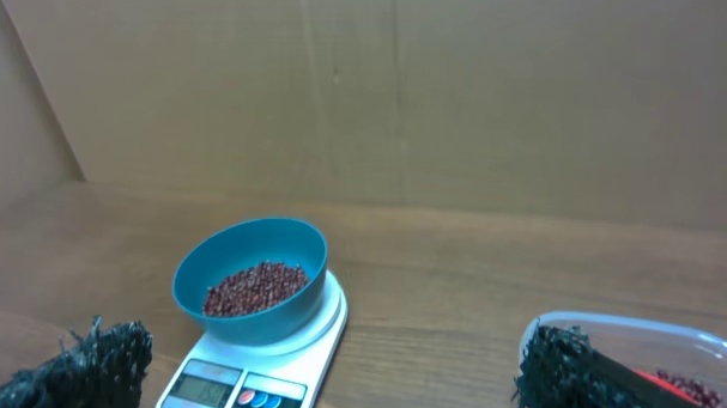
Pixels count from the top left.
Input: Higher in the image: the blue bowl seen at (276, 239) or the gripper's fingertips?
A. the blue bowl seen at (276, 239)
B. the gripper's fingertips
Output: A
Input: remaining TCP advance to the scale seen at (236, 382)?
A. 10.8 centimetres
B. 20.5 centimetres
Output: B
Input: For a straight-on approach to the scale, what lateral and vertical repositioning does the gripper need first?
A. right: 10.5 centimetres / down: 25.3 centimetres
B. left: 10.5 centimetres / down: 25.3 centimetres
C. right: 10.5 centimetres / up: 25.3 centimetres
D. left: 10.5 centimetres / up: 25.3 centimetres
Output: B
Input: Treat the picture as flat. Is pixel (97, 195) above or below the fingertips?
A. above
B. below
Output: A
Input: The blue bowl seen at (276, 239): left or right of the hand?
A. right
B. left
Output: B
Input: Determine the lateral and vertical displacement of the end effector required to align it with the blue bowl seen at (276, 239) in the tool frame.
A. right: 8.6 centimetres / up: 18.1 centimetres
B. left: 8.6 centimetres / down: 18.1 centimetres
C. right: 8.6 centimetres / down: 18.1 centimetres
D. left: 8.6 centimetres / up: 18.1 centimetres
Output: B
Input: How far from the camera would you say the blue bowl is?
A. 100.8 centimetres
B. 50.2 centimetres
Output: B
